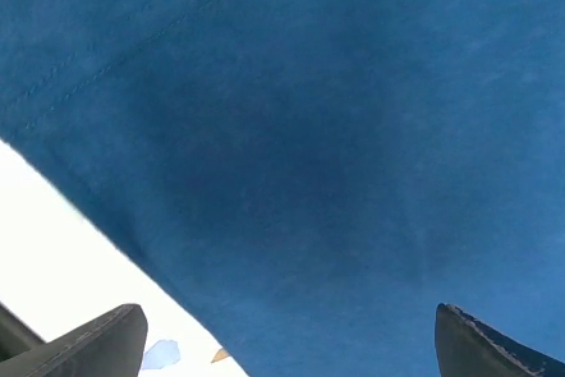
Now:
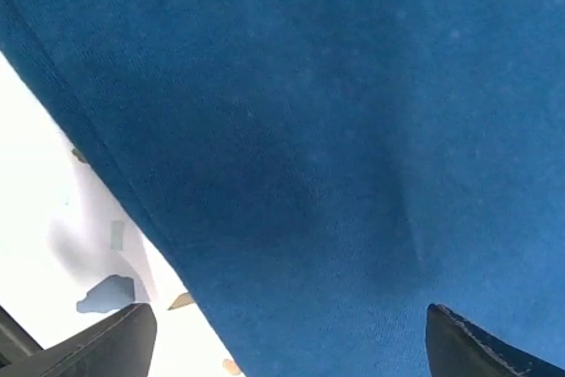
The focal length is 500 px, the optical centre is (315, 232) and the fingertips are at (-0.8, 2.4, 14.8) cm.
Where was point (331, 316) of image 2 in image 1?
[352, 357]
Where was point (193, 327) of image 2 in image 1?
out of view
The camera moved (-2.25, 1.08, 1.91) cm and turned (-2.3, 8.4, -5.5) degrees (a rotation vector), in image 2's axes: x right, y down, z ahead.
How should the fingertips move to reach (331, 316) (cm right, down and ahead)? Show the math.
In image 1: (352, 357)
Lens distortion: small
Corrected for the turn = (352, 357) rotated by (2.3, -8.4, 5.5) degrees = (268, 335)
Parallax in x = 268 - 331 = -63 px
Pixels from centre = 268 - 315 = -47 px
Depth = (focal length * move right - pixels from centre * move ahead) / parallax = (500 * (-2.25) - (-47) * 1.91) / (-63) = (-1125 - (-89.77)) / (-63) = -1035.23 / (-63) = 16.4 cm
Right of the camera = (x - centre x) * depth / focal length = (331 - 315) * 16.4 / 500 = 0.5 cm
Down from the camera = (y - centre y) * depth / focal length = (316 - 232) * 16.4 / 500 = 2.8 cm
Offset = (right, down, depth) - fingertips = (0.5, 2.8, 16.4) - (-0.8, 2.4, 14.8) = (1.3, 0.4, 1.6) cm
Between the fingers? maybe
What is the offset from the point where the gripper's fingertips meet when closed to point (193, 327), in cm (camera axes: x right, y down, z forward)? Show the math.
In image 1: out of view, so can't triangulate
Estimated depth ≈ 16.2 cm
Right of the camera = (x - centre x) * depth / focal length = (193 - 315) * 16.2 / 500 = -4.0 cm
Down from the camera = (y - centre y) * depth / focal length = (327 - 232) * 16.2 / 500 = 3.1 cm
Offset = (right, down, depth) - fingertips = (-4.0, 3.1, 16.2) - (-0.8, 2.4, 14.8) = (-3.2, 0.7, 1.4) cm
Between the fingers? maybe
